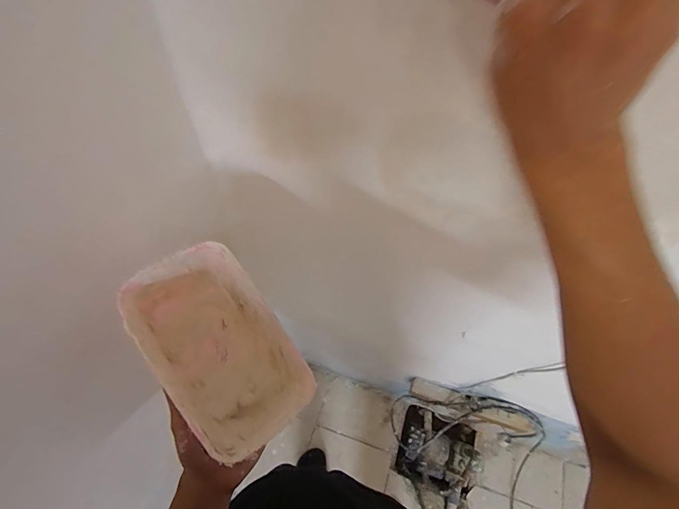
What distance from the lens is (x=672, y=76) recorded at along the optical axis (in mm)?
233

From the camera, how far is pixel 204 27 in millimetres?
369

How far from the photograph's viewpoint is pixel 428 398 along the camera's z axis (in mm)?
1031

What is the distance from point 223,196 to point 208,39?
0.752ft

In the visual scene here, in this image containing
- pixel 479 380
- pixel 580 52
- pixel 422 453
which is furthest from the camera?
pixel 422 453

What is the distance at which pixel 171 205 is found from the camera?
500 millimetres

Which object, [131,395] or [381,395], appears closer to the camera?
[131,395]

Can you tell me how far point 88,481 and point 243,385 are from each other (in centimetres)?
23.3

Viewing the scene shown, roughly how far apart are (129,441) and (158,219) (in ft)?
0.99

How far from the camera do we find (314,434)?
126.1cm

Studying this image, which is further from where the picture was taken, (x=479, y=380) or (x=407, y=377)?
(x=407, y=377)

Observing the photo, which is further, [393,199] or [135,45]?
[393,199]

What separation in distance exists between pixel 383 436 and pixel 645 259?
3.998 ft

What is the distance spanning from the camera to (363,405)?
1.29 meters

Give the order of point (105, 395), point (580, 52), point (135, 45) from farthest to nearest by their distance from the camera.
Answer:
point (105, 395)
point (135, 45)
point (580, 52)

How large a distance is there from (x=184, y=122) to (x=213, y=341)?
26.8cm

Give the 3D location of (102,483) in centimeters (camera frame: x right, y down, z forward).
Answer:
(-28.1, 27.2, 41.5)

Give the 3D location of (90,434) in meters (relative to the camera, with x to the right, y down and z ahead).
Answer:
(-0.304, 0.219, 0.426)

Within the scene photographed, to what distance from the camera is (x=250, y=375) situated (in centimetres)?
36.5

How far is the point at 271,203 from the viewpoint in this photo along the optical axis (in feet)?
1.98

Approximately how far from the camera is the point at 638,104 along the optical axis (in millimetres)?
250

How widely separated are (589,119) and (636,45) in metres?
0.03

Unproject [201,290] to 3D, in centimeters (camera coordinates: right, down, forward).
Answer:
(-15.1, 3.9, 38.2)
